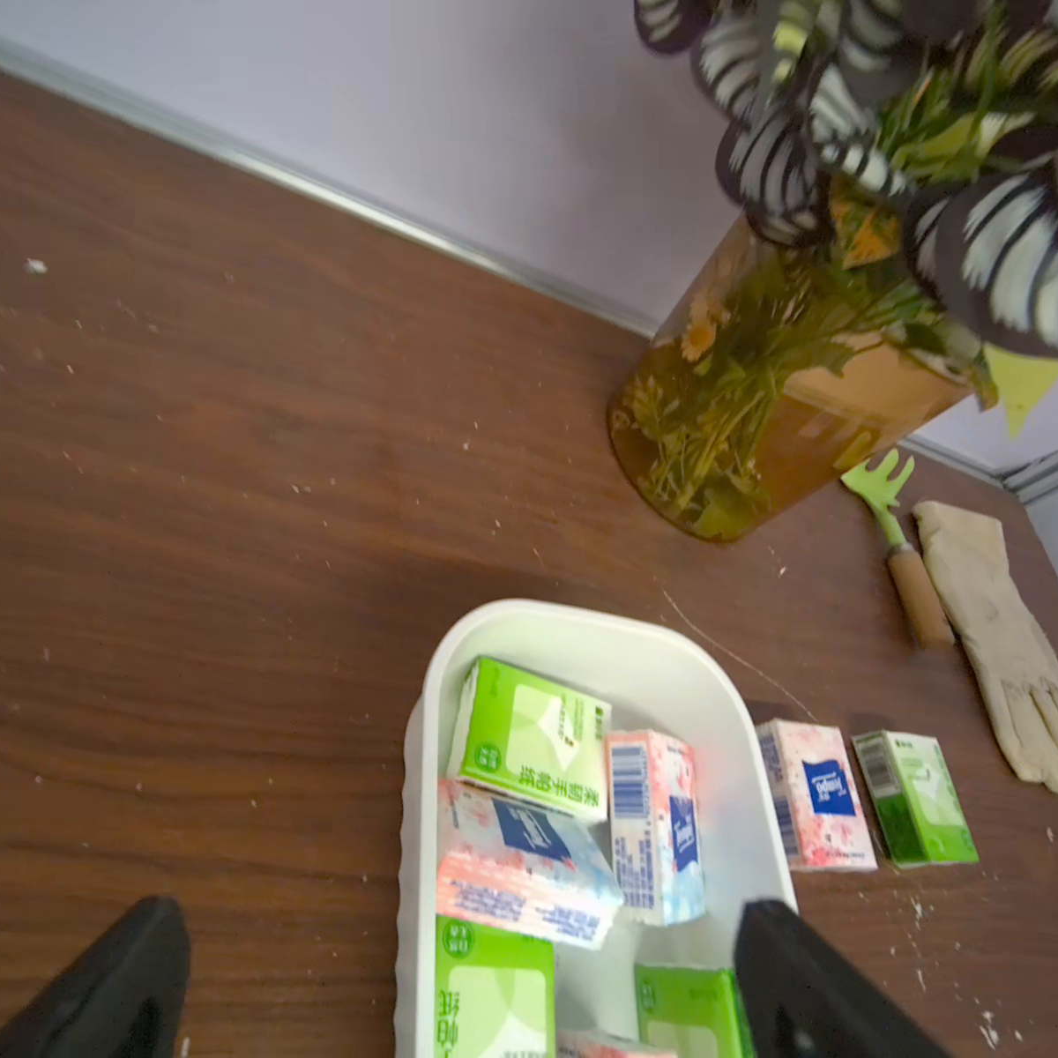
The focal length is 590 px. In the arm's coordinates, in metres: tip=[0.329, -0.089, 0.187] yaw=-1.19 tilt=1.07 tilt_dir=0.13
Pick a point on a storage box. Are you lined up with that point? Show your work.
Storage box: at (579, 616)
Where the gripper would land, going straight down: (290, 942)
Gap right in the picture ≈ 0.097 m
Gap up in the picture ≈ 0.118 m
Picture right, in the arm's axes = (cos(yaw), sin(yaw)) = (cos(-1.19), sin(-1.19)) = (0.372, -0.928)
Picture up, in the arm's axes = (-sin(yaw), cos(yaw)) = (0.928, 0.372)
Move = gap right · picture right + gap up · picture up = 0.097 · (0.372, -0.928) + 0.118 · (0.928, 0.372) = (0.146, -0.046) m
New position = tip + move = (0.329, -0.089) + (0.146, -0.046) = (0.475, -0.135) m
Distance to move = √(0.146² + (-0.046)²) = 0.153 m
Lined up (within 0.02 m)? 0.153 ≥ 0.02, so no
